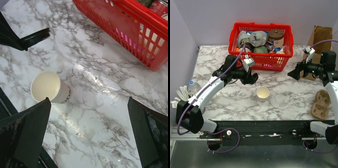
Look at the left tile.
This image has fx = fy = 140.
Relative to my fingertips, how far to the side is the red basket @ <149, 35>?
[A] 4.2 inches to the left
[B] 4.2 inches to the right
B
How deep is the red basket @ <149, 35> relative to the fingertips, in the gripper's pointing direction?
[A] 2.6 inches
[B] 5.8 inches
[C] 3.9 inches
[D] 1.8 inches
B
